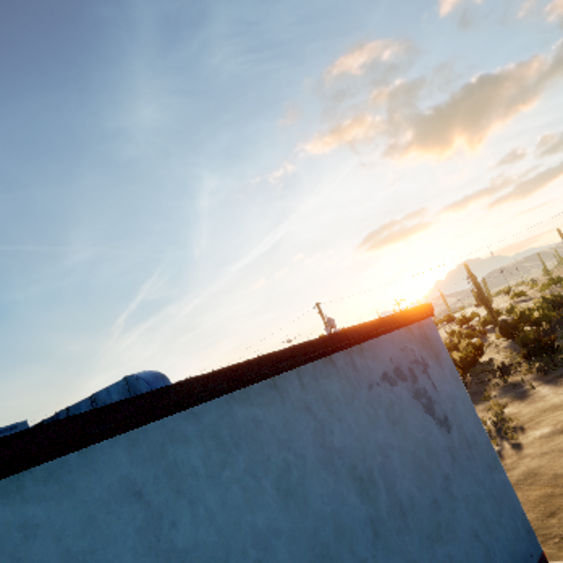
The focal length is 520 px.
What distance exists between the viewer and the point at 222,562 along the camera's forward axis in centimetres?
466

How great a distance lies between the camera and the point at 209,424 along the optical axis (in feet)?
16.8

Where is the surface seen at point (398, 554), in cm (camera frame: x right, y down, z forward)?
(131, 316, 646)

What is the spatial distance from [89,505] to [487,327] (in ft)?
237

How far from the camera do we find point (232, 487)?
5.04 m

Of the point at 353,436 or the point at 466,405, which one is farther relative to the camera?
the point at 466,405

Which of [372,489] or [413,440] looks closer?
[372,489]

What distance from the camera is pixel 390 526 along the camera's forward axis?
655cm

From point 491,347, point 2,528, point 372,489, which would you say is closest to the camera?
point 2,528

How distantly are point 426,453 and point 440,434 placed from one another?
2.14ft

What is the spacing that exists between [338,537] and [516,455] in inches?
541

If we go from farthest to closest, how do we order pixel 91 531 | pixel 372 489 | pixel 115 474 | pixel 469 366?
pixel 469 366, pixel 372 489, pixel 115 474, pixel 91 531

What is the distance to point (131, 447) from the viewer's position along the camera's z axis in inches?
174

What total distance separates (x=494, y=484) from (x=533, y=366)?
2332 centimetres

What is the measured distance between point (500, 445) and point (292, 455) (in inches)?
618

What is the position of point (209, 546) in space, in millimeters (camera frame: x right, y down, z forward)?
(-649, 2272, 4622)

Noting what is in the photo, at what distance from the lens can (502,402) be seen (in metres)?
26.0

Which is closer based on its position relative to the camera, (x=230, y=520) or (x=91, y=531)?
(x=91, y=531)

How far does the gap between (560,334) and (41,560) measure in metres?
42.9

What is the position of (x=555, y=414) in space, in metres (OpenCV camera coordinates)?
(9.88, 4.83, 20.46)

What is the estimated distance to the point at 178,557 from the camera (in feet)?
14.3

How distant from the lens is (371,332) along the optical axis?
7892mm

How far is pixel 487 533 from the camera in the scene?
8142mm
